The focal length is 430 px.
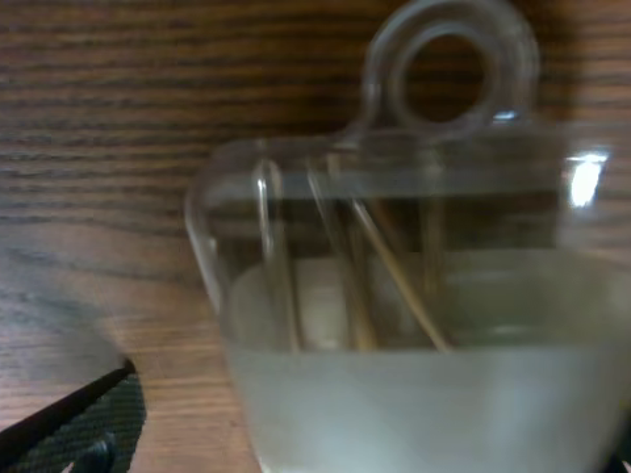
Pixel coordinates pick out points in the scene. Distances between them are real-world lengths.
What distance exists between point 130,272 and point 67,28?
4.4 centimetres

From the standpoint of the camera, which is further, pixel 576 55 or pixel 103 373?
pixel 103 373

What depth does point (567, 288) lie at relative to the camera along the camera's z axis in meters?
0.087

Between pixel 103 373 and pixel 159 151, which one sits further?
pixel 103 373

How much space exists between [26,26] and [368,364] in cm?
8.4

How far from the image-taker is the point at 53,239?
0.274 feet

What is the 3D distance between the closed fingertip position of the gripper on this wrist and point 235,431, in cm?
3.0

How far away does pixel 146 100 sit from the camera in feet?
0.239

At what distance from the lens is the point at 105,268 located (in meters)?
0.086

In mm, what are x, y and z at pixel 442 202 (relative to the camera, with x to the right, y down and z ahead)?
(24, -6, 78)

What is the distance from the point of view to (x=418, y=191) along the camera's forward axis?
0.253 feet

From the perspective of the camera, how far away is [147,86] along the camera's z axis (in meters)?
0.072

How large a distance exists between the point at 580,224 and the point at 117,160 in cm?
8.9

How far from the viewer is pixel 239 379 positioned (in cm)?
9.7

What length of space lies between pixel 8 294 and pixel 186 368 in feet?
0.124

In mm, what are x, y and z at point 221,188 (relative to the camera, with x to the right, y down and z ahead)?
(-17, -9, 79)

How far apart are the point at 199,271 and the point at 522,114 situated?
6.8cm

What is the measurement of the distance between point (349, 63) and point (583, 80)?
0.138 ft

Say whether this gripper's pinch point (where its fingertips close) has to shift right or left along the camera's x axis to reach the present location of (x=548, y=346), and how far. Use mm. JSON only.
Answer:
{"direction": "right", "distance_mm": 45}

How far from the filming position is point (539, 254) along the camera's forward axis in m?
0.083

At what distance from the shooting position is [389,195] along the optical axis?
0.253 ft

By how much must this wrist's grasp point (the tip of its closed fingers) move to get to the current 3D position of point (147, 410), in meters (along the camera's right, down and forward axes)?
(-0.045, 0.006, 0.007)

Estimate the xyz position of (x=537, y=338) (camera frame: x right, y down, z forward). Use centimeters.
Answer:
(4.8, 2.2, 8.9)
